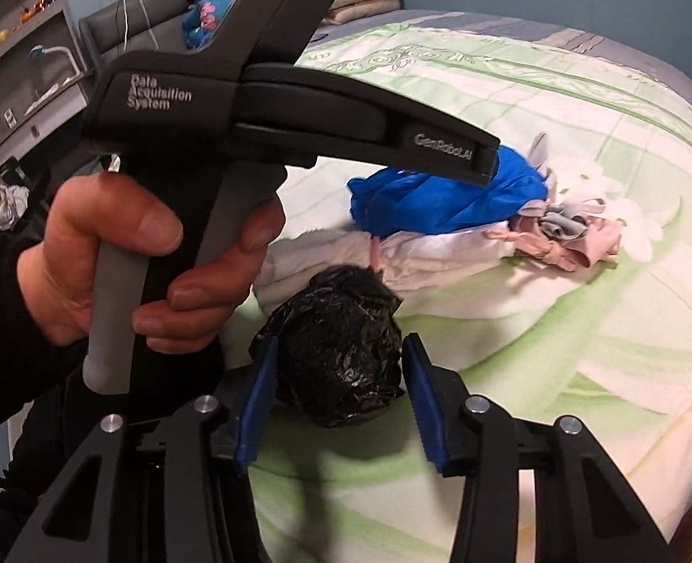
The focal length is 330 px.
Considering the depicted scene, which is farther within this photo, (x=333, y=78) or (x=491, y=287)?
(x=491, y=287)

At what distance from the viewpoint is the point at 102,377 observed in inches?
4.22

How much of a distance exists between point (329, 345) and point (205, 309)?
0.050m

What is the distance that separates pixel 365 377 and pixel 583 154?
11.42 inches

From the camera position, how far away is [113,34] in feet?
3.491

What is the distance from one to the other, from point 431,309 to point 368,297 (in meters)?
0.057

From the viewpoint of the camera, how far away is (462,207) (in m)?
0.170

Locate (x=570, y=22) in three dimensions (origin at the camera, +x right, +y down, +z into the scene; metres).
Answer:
(1.077, -1.185, 0.889)

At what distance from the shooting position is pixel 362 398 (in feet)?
0.371

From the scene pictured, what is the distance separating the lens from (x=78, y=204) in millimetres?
79

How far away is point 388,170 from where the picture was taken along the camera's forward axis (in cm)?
18.6

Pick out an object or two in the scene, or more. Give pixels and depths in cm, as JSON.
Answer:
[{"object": "crumpled black plastic bag", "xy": [337, 343], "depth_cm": 11.6}]

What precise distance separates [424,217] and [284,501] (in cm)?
16.3

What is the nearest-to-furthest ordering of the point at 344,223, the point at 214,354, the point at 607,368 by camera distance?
1. the point at 607,368
2. the point at 214,354
3. the point at 344,223

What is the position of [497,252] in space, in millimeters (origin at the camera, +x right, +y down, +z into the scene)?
(79, -14, 158)

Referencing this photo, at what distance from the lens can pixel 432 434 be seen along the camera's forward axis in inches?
3.04

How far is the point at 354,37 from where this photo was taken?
28.96 inches

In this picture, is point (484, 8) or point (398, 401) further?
point (484, 8)
